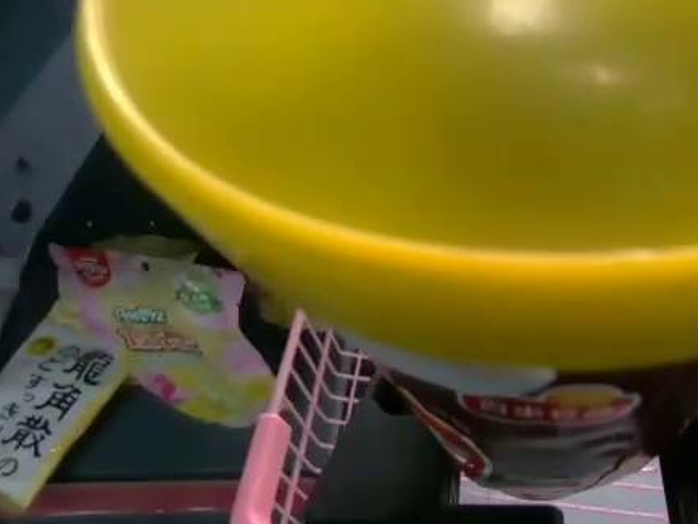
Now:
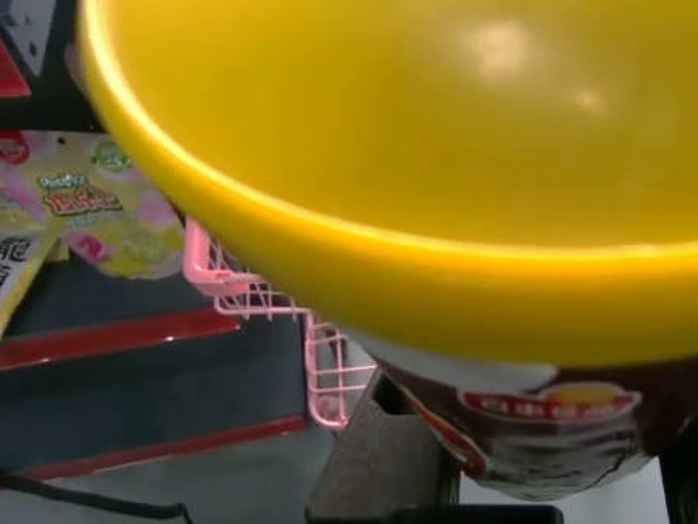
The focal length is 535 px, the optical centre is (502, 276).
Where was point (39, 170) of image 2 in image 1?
[118, 298]
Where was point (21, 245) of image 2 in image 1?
[101, 364]
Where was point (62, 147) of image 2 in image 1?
[145, 274]
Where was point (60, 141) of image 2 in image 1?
[144, 267]
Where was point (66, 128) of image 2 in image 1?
[149, 250]
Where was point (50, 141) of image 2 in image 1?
[134, 266]
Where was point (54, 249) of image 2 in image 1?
[133, 372]
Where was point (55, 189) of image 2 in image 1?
[130, 322]
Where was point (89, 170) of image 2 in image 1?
[171, 306]
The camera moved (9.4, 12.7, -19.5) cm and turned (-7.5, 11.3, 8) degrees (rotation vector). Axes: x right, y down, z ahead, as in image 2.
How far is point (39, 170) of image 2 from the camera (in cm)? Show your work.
In image 1: (118, 298)
Lens distortion: small
Without the rotation = (118, 298) rotated by (7.5, -11.3, -8) degrees = (-65, 297)
Disparity in y = 297 − 170 = 127 px
Pixels from centre = 297 − 276 = 21 px
Depth = (focal length × move down − pixels from centre × move ahead) ÷ disparity = (535 × 12.7 − 21 × (-19.5)) ÷ 127 = (6794.5 − (-409.5)) ÷ 127 = 7204 ÷ 127 = 56.7 cm
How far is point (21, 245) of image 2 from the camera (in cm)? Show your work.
In image 1: (101, 364)
Lens distortion: small
Without the rotation = (101, 364) rotated by (7.5, -11.3, -8) degrees = (-67, 375)
Disparity in y = 375 − 245 = 130 px
Pixels from centre = 375 − 276 = 99 px
Depth = (focal length × move down − pixels from centre × move ahead) ÷ disparity = (535 × 12.7 − 99 × (-19.5)) ÷ 130 = (6794.5 − (-1930.5)) ÷ 130 = 8725 ÷ 130 = 67.1 cm
